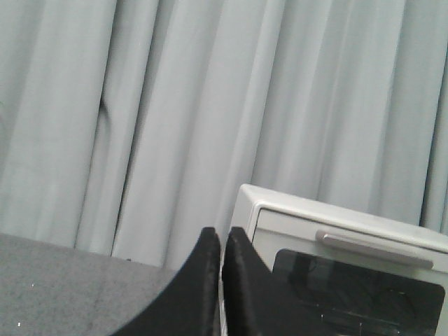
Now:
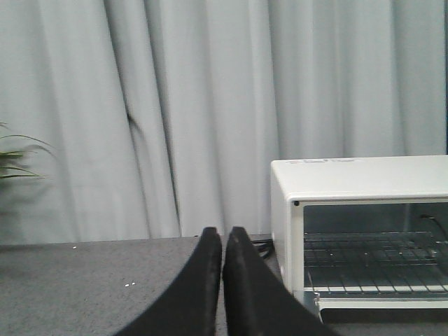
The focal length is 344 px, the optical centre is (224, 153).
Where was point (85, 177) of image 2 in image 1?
[25, 154]
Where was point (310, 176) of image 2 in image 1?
[283, 202]
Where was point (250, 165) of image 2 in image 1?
[215, 193]
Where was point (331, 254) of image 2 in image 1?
hidden
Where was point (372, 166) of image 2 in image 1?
[349, 215]
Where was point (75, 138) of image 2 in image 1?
[32, 107]
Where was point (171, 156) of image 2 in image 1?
[132, 159]
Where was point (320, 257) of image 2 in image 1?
hidden
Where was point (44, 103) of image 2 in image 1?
[13, 61]
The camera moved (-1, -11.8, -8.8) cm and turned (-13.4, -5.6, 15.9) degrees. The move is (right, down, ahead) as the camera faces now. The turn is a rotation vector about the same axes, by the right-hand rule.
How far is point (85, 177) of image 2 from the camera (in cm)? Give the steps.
Match in image 1: (25, 154)
Lens distortion: small
With the camera's turn undone = (25, 154) rotated by (13.4, 5.6, -15.9) degrees = (62, 124)
Shift in y = 124 − 177 = -53 px
Pixels from centre = 124 − 153 = -29 px
Depth = (focal length × move down − pixels from centre × move ahead) ÷ shift = (344 × (-11.8) − (-29) × (-8.8)) ÷ (-53) = (-4059.2 − 255.2) ÷ (-53) = -4314.4 ÷ (-53) = 81.4 cm
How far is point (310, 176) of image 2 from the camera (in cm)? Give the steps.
Match in image 1: (283, 202)
Lens distortion: small
With the camera's turn undone = (283, 202) rotated by (13.4, 5.6, -15.9) degrees = (318, 99)
Shift in y = 99 − 176 = -77 px
Pixels from centre = 99 − 153 = -54 px
Depth = (focal length × move down − pixels from centre × move ahead) ÷ shift = (344 × (-11.8) − (-54) × (-8.8)) ÷ (-77) = (-4059.2 − 475.2) ÷ (-77) = -4534.4 ÷ (-77) = 58.9 cm
